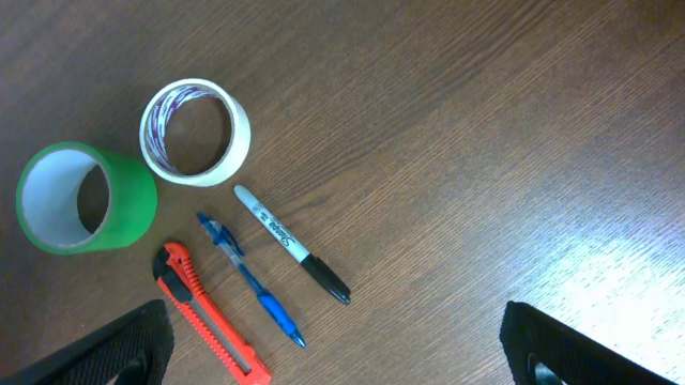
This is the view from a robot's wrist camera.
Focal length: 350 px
Q1. Along the gripper's forward direction, how far do the fingertips have left to the white tape roll at pixel (x=184, y=90)?
A1. 238 millimetres

Q2. Is the white tape roll at pixel (x=184, y=90) left or right of the robot hand?
A2. left

Q3. Is the fingertip distance to the black marker shorter than 300 millimetres?
A3. yes

Q4. Estimate depth: the green tape roll at pixel (x=60, y=165).
A4. 291 millimetres

